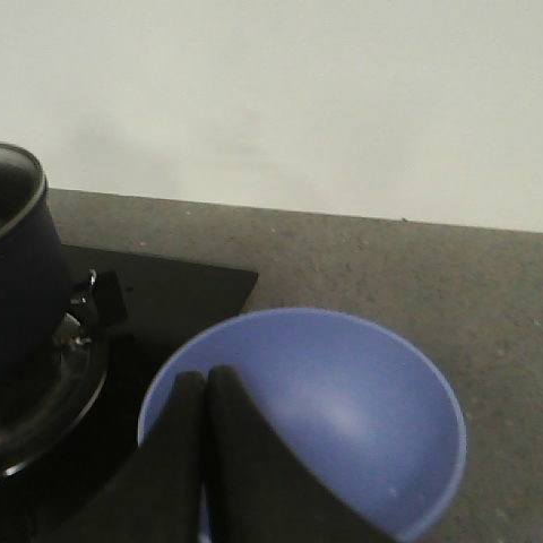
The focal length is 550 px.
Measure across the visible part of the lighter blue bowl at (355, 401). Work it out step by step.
Real size ≈ 14.5 cm
Edges: (177, 352), (466, 461)
Size in the image = √((466 − 177)² + (461 − 352)²) = 309 px
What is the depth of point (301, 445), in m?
0.318
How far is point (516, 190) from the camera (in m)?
0.463
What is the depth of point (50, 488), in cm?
32.4
